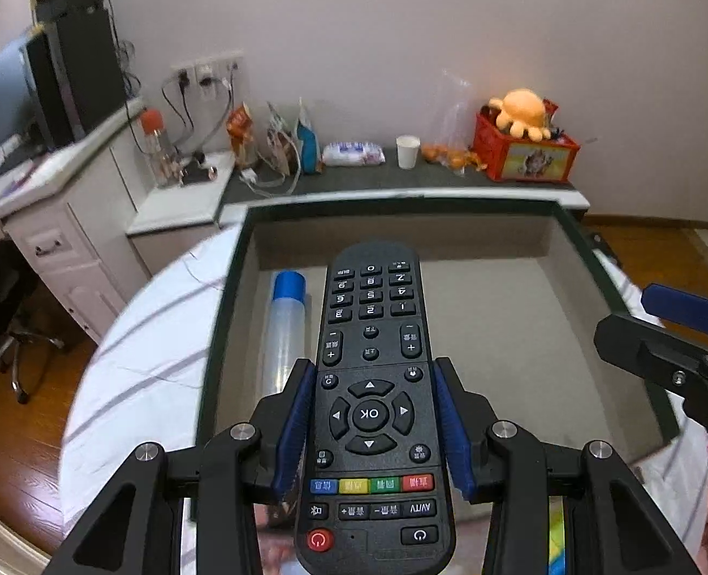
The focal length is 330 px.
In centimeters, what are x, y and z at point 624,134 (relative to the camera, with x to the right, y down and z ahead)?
(121.6, -69.0, 101.1)

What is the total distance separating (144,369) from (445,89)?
3.380ft

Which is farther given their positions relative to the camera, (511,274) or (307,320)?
(511,274)

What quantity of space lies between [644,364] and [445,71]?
108.2 centimetres

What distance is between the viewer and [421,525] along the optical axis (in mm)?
69

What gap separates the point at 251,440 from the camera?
75 millimetres

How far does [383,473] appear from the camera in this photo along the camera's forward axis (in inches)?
3.28

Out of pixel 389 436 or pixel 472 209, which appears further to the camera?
pixel 472 209

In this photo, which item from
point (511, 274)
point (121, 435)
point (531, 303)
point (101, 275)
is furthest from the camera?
point (101, 275)

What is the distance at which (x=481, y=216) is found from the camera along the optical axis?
0.270 meters

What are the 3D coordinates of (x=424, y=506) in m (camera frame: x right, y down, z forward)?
(0.018, 0.059, 0.073)

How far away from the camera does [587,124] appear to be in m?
0.990

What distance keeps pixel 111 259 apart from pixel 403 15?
107.2 centimetres

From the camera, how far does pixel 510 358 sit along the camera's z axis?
8.69 inches

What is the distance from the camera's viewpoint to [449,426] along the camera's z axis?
0.285 feet

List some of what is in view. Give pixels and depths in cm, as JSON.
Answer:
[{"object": "blue cap", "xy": [289, 286], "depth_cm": 23.9}, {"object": "black remote control", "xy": [372, 412], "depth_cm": 9.7}]

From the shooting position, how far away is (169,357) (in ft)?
0.746

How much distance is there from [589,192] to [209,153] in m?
1.638
